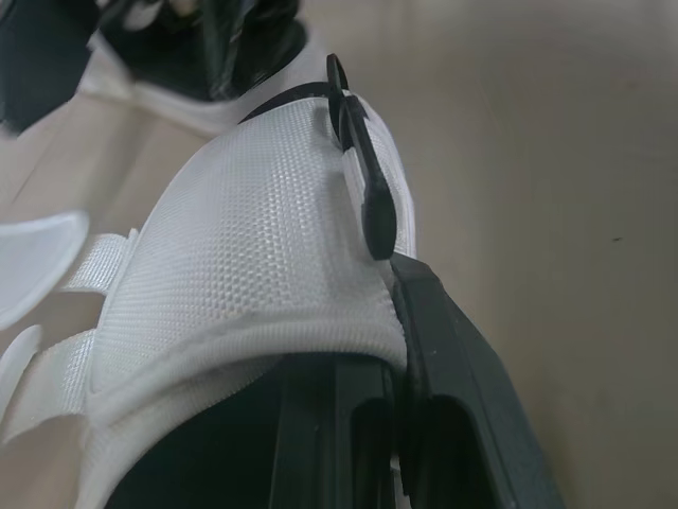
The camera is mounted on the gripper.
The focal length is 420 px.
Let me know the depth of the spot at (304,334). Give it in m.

approximately 0.061 m

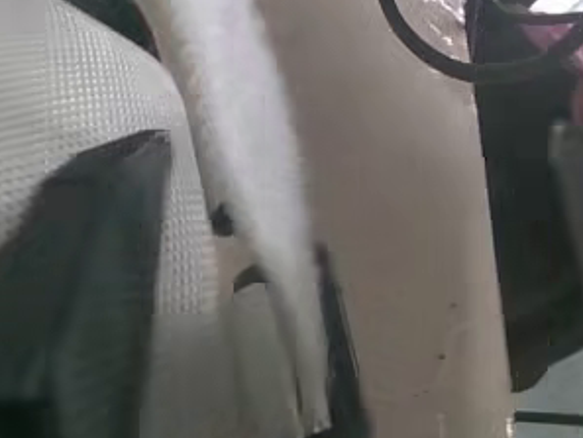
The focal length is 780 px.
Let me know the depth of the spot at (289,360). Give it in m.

approximately 0.099 m

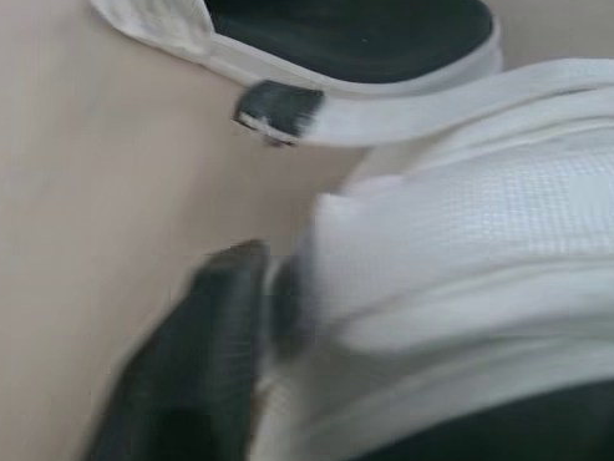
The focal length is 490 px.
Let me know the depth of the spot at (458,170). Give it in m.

approximately 0.075 m

